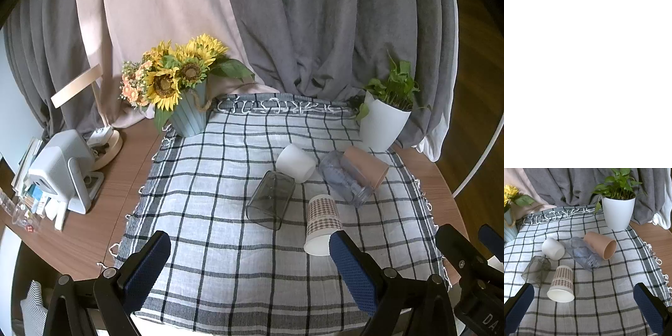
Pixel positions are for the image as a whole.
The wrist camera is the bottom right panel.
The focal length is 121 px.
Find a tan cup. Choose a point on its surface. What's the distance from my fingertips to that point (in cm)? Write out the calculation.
Where the fingertips would meet: pixel (584, 282), depth ≈ 12.9 cm
Tan cup: pixel (600, 244), depth ≈ 37.7 cm
Ahead = object depth - fingertip depth = 37.7 - 12.9 = 24.8 cm
Right of the fingertips ≈ 5.3 cm
Down from the fingertips ≈ -4.9 cm
Straight-line distance = sqrt(ahead^2 + right^2 + down^2) = sqrt(24.8^2 + 5.3^2 + (-4.9)^2) = 25.8 cm
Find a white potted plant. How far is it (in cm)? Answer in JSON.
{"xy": [618, 210], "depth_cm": 42.9}
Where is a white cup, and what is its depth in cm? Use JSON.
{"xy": [553, 248], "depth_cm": 39.9}
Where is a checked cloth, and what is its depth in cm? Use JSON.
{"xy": [601, 310], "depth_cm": 29.3}
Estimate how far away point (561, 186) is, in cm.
53.2
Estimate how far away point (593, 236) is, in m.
0.411
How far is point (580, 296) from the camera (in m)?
0.330
